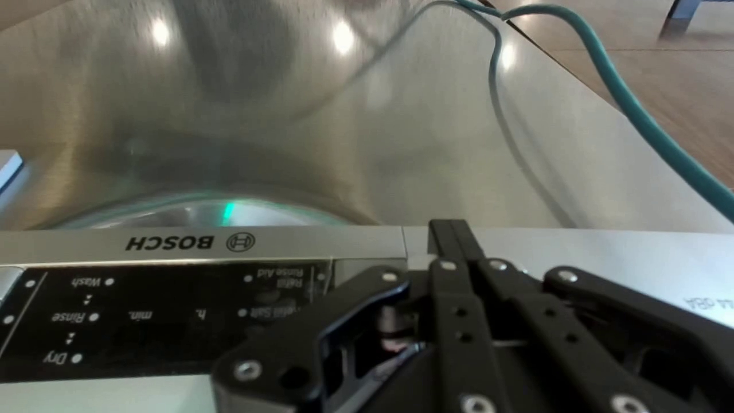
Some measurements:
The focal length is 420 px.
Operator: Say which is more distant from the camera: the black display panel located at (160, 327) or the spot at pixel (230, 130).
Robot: The spot at pixel (230, 130), it's more distant.
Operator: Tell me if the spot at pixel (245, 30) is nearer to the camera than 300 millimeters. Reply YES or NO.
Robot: NO.
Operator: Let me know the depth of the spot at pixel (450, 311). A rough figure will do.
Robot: Looks like 10 centimeters.
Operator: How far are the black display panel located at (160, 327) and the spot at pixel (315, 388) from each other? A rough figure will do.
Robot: Somewhere around 9 centimeters.
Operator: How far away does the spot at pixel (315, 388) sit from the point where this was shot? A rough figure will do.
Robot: 9 centimeters.
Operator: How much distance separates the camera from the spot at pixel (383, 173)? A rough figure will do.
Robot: The depth is 26 centimeters.
